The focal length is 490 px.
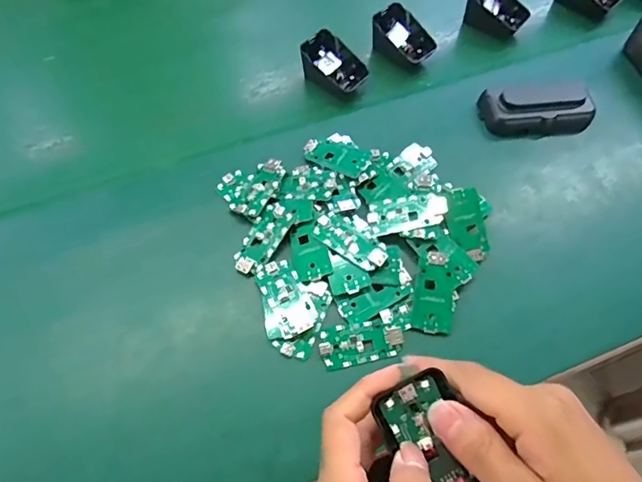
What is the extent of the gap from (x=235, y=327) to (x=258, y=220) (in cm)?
9.3

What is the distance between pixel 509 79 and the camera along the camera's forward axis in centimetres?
49.2

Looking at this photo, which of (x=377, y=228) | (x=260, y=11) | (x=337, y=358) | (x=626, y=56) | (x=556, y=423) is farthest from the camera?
(x=260, y=11)

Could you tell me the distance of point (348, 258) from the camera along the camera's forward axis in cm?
40.0

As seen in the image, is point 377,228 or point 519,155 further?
point 519,155

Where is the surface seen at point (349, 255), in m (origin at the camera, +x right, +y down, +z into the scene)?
(0.023, 0.011, 0.400)

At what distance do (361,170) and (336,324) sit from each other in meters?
0.140

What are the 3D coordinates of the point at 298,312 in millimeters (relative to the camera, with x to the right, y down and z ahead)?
(-17, 56, 384)

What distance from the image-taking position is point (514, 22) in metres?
0.557

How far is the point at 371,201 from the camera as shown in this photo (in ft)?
1.418

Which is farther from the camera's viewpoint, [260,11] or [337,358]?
[260,11]

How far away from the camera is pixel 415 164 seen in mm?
456

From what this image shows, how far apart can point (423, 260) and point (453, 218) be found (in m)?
0.048

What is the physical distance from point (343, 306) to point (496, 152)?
8.63 inches

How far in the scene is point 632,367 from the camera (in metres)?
1.021

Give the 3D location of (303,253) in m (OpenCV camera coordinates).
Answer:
(-0.015, 0.010, 0.405)

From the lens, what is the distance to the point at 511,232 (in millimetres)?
485

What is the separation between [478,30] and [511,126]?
0.522ft

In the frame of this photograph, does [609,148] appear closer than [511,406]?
No

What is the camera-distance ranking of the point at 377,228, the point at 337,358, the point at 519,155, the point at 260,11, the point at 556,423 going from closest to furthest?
the point at 556,423 < the point at 337,358 < the point at 377,228 < the point at 519,155 < the point at 260,11

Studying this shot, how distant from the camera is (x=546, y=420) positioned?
227mm

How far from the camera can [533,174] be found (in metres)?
0.456

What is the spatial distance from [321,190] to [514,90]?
0.725 ft
